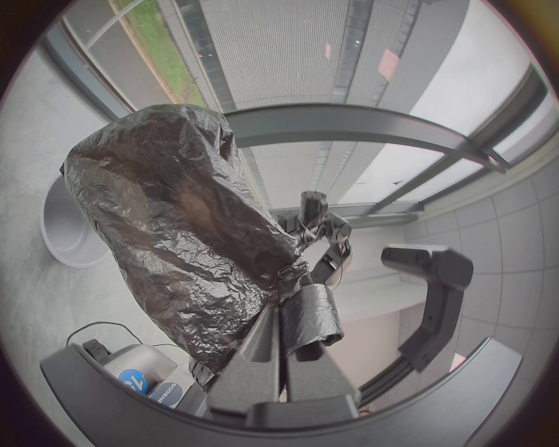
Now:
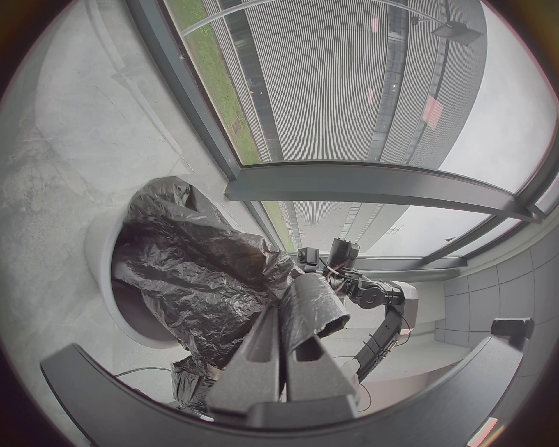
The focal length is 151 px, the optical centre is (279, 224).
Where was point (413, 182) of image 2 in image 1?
[318, 115]
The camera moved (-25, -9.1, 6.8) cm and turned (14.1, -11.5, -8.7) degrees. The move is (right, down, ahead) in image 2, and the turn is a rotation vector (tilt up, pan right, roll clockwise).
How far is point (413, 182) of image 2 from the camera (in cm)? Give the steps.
Same point in image 1: (318, 115)
Lens distortion: too large to triangulate
Estimated depth ≈ 49.9 cm
